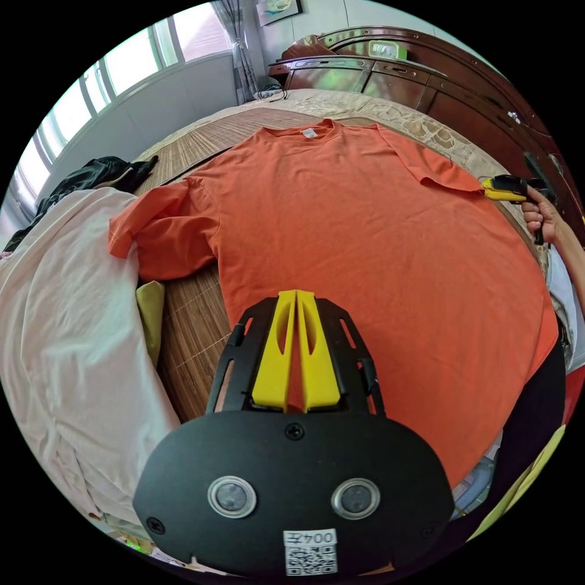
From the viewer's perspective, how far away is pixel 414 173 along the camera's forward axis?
0.25m

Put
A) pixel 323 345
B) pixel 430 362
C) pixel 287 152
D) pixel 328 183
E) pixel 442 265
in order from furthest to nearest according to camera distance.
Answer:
pixel 287 152, pixel 328 183, pixel 442 265, pixel 430 362, pixel 323 345

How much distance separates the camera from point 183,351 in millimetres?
167

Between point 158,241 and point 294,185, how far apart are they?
219mm

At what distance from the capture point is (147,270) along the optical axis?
18.3cm

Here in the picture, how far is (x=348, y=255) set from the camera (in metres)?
0.19

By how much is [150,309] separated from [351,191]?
319mm

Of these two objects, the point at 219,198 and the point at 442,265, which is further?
the point at 219,198

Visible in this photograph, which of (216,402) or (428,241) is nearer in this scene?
(216,402)

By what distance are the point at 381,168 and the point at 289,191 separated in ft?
0.65

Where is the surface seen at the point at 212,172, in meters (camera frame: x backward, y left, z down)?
(-0.277, 0.173, -0.262)

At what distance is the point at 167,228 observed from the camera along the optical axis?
178mm

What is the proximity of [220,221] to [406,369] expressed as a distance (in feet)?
0.95

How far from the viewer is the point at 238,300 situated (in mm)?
176

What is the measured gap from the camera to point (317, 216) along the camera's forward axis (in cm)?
21.4

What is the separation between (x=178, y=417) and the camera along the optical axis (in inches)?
5.51

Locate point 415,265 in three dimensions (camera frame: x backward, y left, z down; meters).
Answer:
(-0.176, -0.146, -0.039)

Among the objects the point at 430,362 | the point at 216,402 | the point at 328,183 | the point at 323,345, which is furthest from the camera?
the point at 328,183

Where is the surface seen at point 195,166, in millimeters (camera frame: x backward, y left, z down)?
(-312, 251, -331)

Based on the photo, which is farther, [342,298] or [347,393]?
[342,298]

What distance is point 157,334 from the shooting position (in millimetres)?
157

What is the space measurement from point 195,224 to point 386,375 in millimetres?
275
